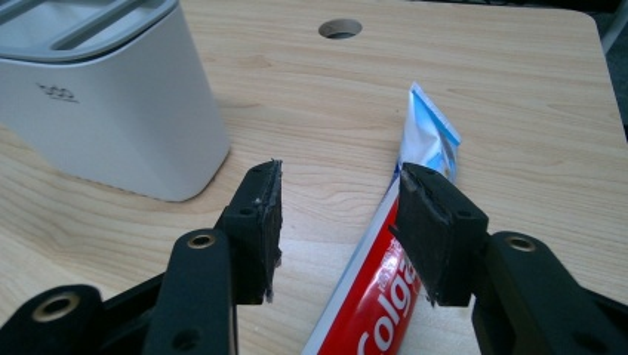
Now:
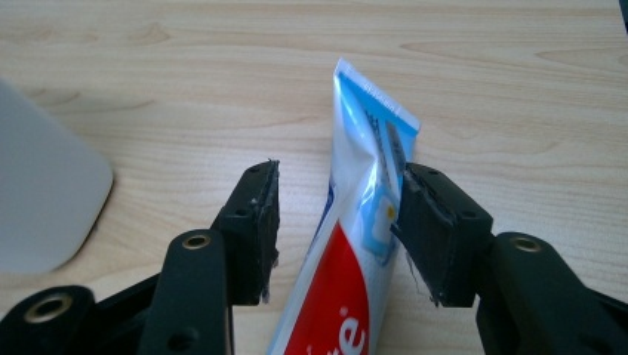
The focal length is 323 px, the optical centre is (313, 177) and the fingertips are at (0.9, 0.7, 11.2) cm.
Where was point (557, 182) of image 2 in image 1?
[562, 185]
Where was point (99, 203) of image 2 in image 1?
[218, 163]
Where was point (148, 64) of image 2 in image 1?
[255, 80]
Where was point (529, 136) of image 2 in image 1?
[542, 155]
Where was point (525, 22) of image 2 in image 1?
[540, 85]
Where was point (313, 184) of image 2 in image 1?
[380, 168]
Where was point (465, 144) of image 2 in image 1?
[494, 155]
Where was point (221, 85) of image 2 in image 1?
[311, 99]
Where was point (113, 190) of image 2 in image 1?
[228, 157]
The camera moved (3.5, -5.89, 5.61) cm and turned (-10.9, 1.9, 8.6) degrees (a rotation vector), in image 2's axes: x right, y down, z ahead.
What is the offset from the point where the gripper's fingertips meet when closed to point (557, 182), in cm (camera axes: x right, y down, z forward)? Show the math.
Match in image 1: (562, 185)
Lens distortion: small
Without the rotation = (562, 185) rotated by (10.9, -1.9, -8.6) degrees = (545, 87)
Shift in y = 87 - 182 = -95 px
Pixels from centre = 87 - 177 = -90 px
Depth = (focal length * move down - pixels from centre * move ahead) / shift = (323 * (-5.89) - (-90) * 5.61) / (-95) = (-1902.47 - (-504.9)) / (-95) = -1397.57 / (-95) = 14.7 cm
Right of the camera = (x - centre x) * depth / focal length = (557 - 313) * 14.7 / 323 = 11.1 cm
Down from the camera = (y - centre y) * depth / focal length = (182 - 177) * 14.7 / 323 = 0.2 cm
From the fingertips = (right, down, depth) - fingertips = (11.1, 0.2, 14.7) - (0.9, 0.7, 11.2) = (10.2, -0.5, 3.5) cm
Between the fingers? no
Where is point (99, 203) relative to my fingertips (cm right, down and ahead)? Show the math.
Match in image 1: (218, 163)
Lens distortion: small
Without the rotation = (218, 163) rotated by (10.9, -1.9, -8.6) degrees = (198, 116)
Shift in x = 198 - 99 = 99 px
Pixels from centre = 198 - 313 = -115 px
Depth = (focal length * move right - pixels from centre * move ahead) / shift = (323 * 3.5 - (-115) * 5.61) / 99 = (1130.5 - (-645.15)) / 99 = 1775.65 / 99 = 17.9 cm
Right of the camera = (x - centre x) * depth / focal length = (99 - 313) * 17.9 / 323 = -11.9 cm
Down from the camera = (y - centre y) * depth / focal length = (203 - 177) * 17.9 / 323 = 1.4 cm
From the fingertips = (right, down, depth) - fingertips = (-11.9, 1.4, 17.9) - (0.9, 0.7, 11.2) = (-12.8, 0.7, 6.7) cm
Between the fingers? no
